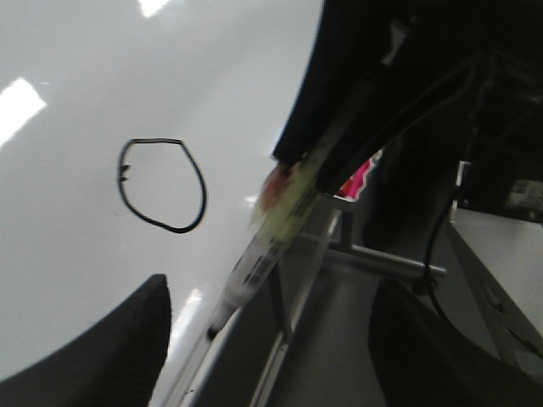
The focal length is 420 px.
Which one is less deep in the scene, point <44, 192> or point <178, 216>? point <44, 192>
Between point <46, 92> and point <174, 116>, which is at greater depth? point <174, 116>
How far into the scene is point <294, 133>, counting from the camera? No need to be exact. around 161 mm
What distance is there between point <44, 192> and point <178, 216>? No need to be exact. around 92 mm
Can you measure point <136, 164> to point <294, 133>? No need to be exact. around 199 mm
From the camera's point of view, is point <136, 164> more than 650 mm away? (Y/N) N
How far is point <176, 315> from where the picture was taken? No need to be exact. around 293 mm
Checking: how far is point <46, 92> from point <176, 315>? No need to be exact. around 188 mm
